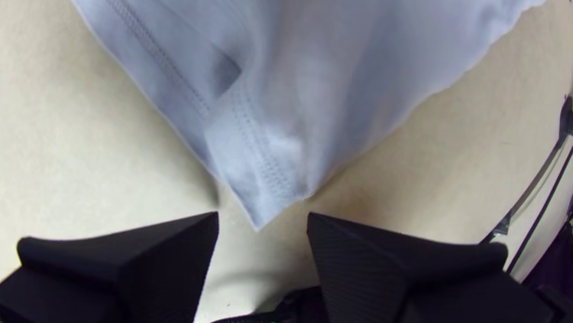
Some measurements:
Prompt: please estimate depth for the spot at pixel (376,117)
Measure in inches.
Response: roughly 4.6 inches

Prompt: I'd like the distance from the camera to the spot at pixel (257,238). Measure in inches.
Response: roughly 5.2 inches

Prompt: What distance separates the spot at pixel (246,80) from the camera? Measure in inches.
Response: roughly 3.8 inches

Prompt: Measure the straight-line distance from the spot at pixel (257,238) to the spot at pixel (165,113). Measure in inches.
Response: roughly 3.0 inches

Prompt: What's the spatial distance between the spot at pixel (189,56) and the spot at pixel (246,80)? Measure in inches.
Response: roughly 0.9 inches

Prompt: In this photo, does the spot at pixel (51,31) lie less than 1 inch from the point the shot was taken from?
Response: no

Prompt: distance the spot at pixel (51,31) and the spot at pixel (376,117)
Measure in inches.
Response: roughly 6.0 inches

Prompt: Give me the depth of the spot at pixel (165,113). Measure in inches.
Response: roughly 3.8 inches

